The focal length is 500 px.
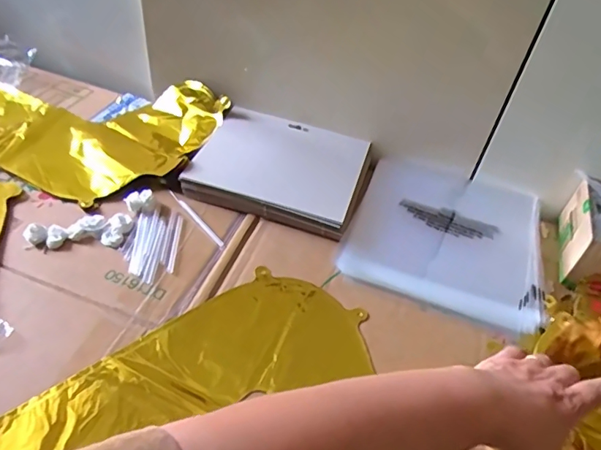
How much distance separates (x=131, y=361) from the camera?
42.4cm

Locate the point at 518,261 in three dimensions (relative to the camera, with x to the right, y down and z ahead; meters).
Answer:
(0.246, 0.041, 0.557)

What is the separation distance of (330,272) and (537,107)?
1.277 feet

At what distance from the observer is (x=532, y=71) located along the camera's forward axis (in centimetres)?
66.0

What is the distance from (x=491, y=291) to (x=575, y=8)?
1.240 ft

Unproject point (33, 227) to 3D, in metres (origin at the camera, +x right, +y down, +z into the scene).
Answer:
(-0.275, 0.003, 0.512)

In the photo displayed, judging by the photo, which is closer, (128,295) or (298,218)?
(128,295)

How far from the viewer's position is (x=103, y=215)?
536mm

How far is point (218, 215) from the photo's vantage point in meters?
0.577

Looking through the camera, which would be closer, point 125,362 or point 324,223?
point 125,362

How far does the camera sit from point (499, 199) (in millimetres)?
638

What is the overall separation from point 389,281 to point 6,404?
0.368 metres

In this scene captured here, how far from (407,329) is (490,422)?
0.544 ft

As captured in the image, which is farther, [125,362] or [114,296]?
[114,296]

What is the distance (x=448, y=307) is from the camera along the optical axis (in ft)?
1.691

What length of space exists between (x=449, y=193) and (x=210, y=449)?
0.503 meters

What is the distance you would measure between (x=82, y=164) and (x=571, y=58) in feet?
2.082

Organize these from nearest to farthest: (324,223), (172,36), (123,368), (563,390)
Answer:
(563,390) < (123,368) < (324,223) < (172,36)

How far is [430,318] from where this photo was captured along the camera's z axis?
0.501 meters

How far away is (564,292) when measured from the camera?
1.791 ft

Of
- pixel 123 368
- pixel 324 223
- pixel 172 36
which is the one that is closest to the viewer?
pixel 123 368

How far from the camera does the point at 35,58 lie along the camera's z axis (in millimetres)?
761

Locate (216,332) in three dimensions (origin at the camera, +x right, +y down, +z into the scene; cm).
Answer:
(-7.8, 9.8, 45.5)
